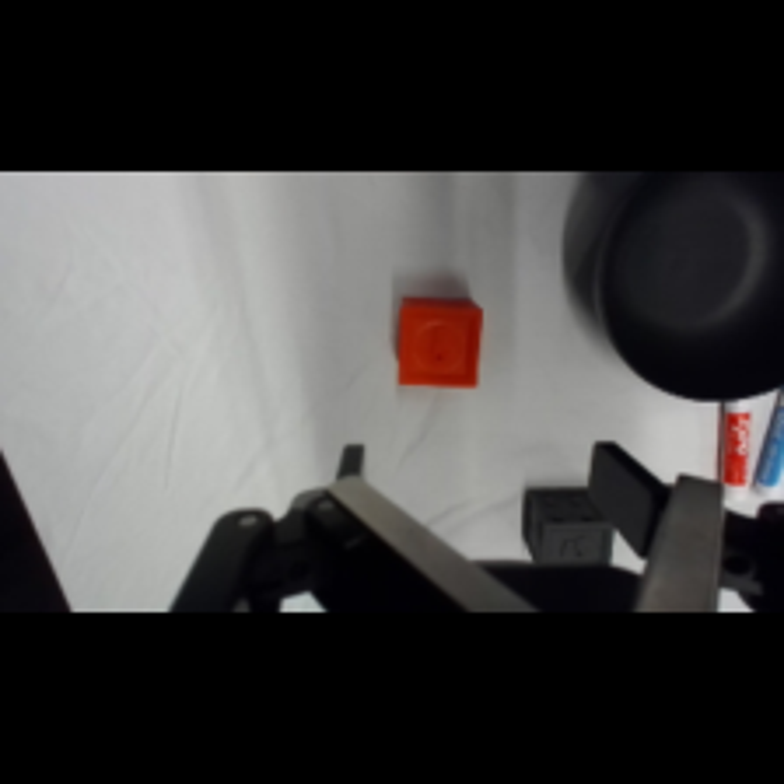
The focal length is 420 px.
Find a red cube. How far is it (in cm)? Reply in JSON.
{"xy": [439, 341], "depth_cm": 29.2}
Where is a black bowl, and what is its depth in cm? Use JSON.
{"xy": [687, 281], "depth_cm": 31.8}
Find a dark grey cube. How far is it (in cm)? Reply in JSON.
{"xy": [565, 523], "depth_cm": 33.9}
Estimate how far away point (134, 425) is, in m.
0.370
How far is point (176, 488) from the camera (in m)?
0.389
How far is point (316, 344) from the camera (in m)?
0.344
